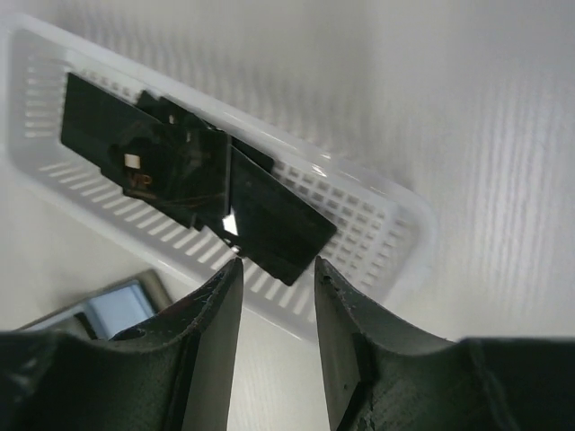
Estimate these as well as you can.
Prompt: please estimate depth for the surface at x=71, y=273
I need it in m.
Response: The camera is separated from the surface at x=71, y=273 by 0.301 meters.

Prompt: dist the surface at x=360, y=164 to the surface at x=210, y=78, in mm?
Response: Measured point to point, the surface at x=360, y=164 and the surface at x=210, y=78 are 103 millimeters apart.

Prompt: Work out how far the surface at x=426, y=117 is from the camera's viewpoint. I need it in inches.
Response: The estimated depth of the surface at x=426, y=117 from the camera is 7.1 inches.

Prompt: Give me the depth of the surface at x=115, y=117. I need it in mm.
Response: In camera coordinates, the surface at x=115, y=117 has a depth of 233 millimeters.

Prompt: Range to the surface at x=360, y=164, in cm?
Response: Seen from the camera, the surface at x=360, y=164 lies at a depth of 19.8 centimeters.

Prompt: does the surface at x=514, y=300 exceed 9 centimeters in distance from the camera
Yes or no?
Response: Yes

